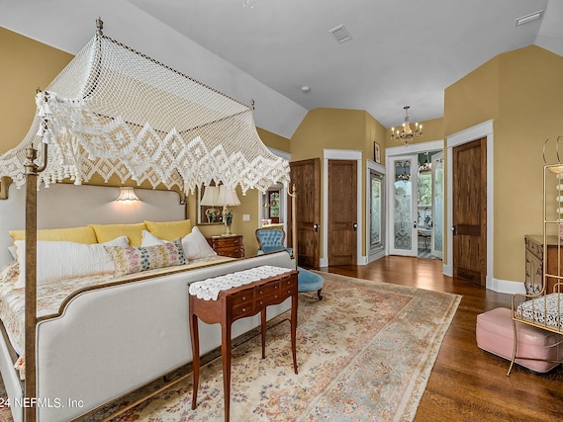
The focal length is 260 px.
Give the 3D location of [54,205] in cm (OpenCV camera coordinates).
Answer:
(-249, -7, 298)

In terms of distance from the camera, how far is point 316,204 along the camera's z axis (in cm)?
588

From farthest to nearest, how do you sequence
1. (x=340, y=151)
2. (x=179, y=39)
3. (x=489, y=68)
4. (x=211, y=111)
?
(x=340, y=151), (x=489, y=68), (x=179, y=39), (x=211, y=111)

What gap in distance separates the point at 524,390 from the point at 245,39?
4.48m

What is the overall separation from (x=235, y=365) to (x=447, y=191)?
15.8 ft

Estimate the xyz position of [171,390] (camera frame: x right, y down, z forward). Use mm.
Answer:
(-780, 1287, 1895)

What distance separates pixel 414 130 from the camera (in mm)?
6474

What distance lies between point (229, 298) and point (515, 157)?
15.3 feet

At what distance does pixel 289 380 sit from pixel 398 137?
5864 mm

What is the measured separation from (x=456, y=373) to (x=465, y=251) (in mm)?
3201

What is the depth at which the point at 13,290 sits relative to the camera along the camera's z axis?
2.14 m

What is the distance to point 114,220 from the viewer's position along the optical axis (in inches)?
134

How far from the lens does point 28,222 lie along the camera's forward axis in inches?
47.6

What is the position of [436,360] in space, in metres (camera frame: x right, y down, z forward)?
(1.35, 1.29, 2.20)

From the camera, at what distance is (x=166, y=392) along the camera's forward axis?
6.15 feet

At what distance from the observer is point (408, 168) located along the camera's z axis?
23.6ft

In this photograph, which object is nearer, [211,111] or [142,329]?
[142,329]

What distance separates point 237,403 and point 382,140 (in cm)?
683

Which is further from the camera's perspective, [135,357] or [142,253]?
[142,253]

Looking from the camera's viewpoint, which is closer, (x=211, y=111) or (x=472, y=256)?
(x=211, y=111)

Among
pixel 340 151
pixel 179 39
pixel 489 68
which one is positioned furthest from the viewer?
pixel 340 151

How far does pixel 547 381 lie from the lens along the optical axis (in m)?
1.88

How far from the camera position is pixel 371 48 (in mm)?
3687
